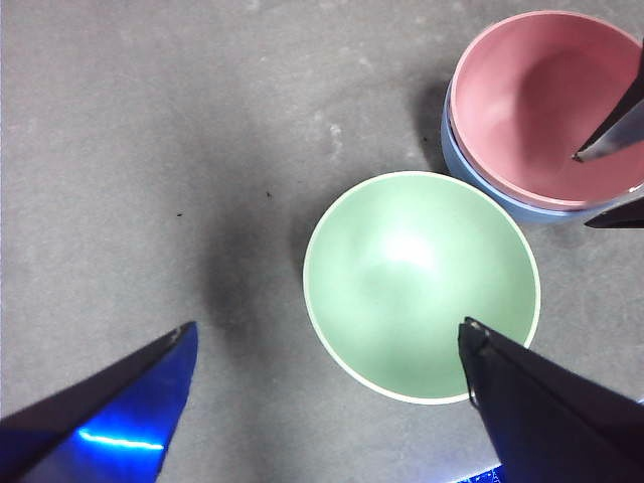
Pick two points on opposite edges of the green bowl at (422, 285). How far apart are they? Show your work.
Physical size ≈ 15.0 cm
Opposite edges: (333, 357), (504, 211)
Apparent size = √((504 − 333)² + (357 − 211)²) = 225 px
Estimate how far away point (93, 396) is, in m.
0.09
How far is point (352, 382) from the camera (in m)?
0.34
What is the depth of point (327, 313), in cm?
31.0
